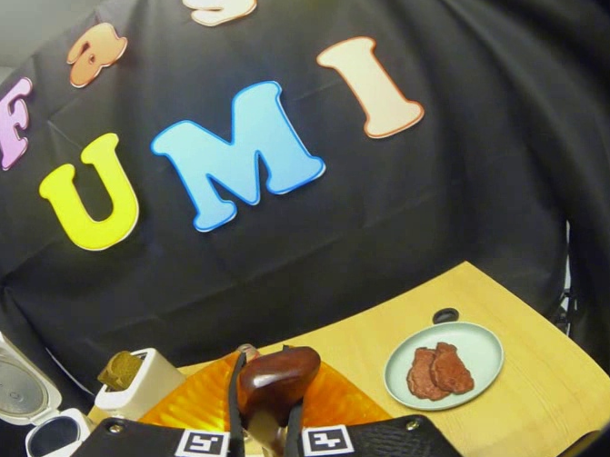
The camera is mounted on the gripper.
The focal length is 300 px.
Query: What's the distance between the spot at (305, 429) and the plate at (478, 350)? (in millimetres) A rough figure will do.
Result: 480 mm
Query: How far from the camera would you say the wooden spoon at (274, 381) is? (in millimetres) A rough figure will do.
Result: 83 mm
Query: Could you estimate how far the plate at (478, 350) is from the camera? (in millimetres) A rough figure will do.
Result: 399 mm
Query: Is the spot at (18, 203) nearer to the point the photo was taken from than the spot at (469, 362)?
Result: no
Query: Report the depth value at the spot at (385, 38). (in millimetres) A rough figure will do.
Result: 641 mm
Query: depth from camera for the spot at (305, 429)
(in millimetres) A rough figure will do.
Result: 69 mm
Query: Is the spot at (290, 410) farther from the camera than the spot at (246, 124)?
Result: no
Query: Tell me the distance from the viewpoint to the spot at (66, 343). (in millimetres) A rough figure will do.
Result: 711 mm
